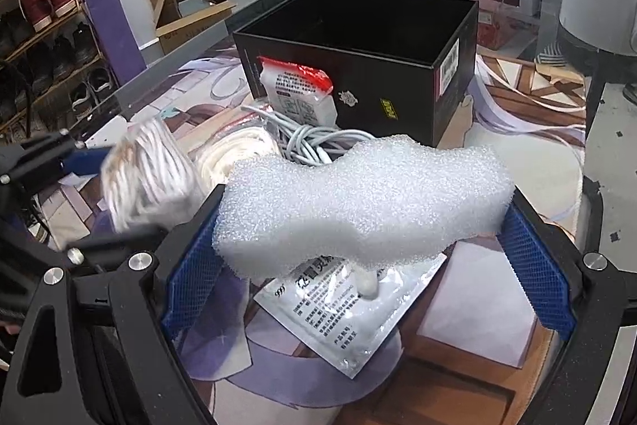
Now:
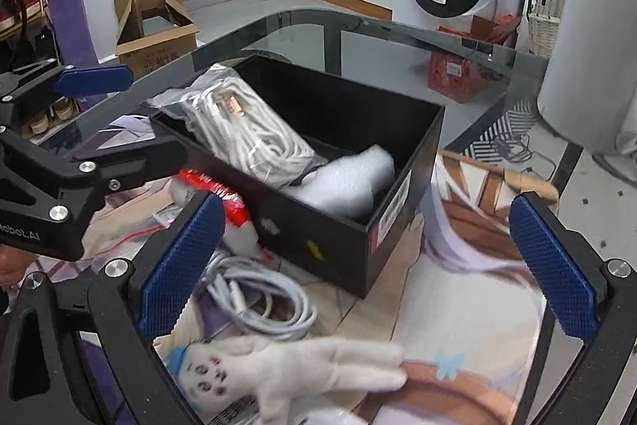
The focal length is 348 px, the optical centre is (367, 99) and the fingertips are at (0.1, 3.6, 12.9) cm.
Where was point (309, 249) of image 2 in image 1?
[383, 109]
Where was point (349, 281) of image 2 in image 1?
[420, 129]
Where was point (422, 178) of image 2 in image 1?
[467, 69]
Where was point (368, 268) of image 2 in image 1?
[435, 114]
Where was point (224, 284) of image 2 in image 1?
[311, 150]
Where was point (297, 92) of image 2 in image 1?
[352, 6]
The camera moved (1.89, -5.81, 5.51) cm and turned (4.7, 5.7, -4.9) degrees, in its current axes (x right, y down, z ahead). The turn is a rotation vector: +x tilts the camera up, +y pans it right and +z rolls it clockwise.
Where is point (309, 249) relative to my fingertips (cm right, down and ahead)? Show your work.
Same point in image 1: (383, 109)
Lens distortion: too large to triangulate
Estimated depth ≈ 18.0 cm
Right of the camera ≈ -3.3 cm
Down from the camera ≈ 8.4 cm
From the fingertips = (right, down, depth) - fingertips = (-3.3, 8.4, 18.0) - (0.1, 3.6, 12.9) = (-3.4, 4.8, 5.1) cm
Between the fingers? no
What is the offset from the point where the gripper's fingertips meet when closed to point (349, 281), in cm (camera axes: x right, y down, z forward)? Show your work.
Same point in image 1: (420, 129)
Lens distortion: too large to triangulate
Estimated depth ≈ 18.0 cm
Right of the camera ≈ -1.0 cm
Down from the camera ≈ 10.5 cm
From the fingertips = (right, down, depth) - fingertips = (-1.0, 10.5, 18.0) - (0.1, 3.6, 12.9) = (-1.1, 6.9, 5.1) cm
Between the fingers? no
